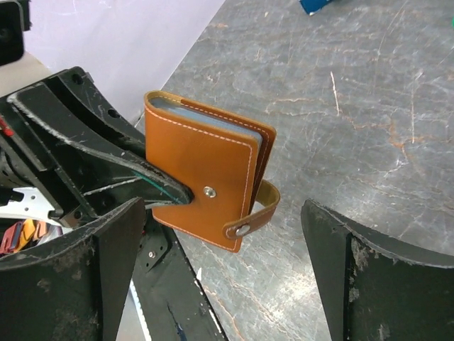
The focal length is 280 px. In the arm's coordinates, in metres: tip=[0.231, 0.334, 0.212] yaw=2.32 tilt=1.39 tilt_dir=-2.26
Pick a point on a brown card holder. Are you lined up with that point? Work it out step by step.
Brown card holder: at (215, 149)
Where the gripper would land, going straight down: (255, 219)
Error right in the picture ≈ 0.005 m (measured parallel to the ground, though from here the point appears left of the landing spot)
Error up in the picture ≈ 0.027 m
Picture right, in the arm's axes = (cos(yaw), sin(yaw)) = (cos(2.32), sin(2.32)) = (-0.681, 0.732)
Picture up, in the arm's axes = (-sin(yaw), cos(yaw)) = (-0.732, -0.681)
Move = error right × picture right + error up × picture up = 0.005 × (-0.681, 0.732) + 0.027 × (-0.732, -0.681) = (-0.023, -0.015) m
Target = tip + move = (0.231, 0.334) + (-0.023, -0.015) = (0.208, 0.319) m
Distance to move = √((-0.023)² + (-0.015)²) = 0.027 m
Lined up (within 0.02 m)? 0.027 ≥ 0.02, so no
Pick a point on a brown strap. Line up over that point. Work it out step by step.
Brown strap: at (268, 195)
Where the gripper would land, going straight down: (255, 219)
Error right in the picture ≈ 0.004 m
Error up in the picture ≈ 0.019 m
Picture right, in the arm's axes = (cos(yaw), sin(yaw)) = (cos(2.32), sin(2.32)) = (-0.681, 0.732)
Picture up, in the arm's axes = (-sin(yaw), cos(yaw)) = (-0.732, -0.681)
Move = error right × picture right + error up × picture up = 0.004 × (-0.681, 0.732) + 0.019 × (-0.732, -0.681) = (-0.017, -0.010) m
Target = tip + move = (0.231, 0.334) + (-0.017, -0.010) = (0.214, 0.324) m
Distance to move = √((-0.017)² + (-0.010)²) = 0.01972 m
Lined up already (within 0.02 m)? 0.01972 < 0.02, so yes
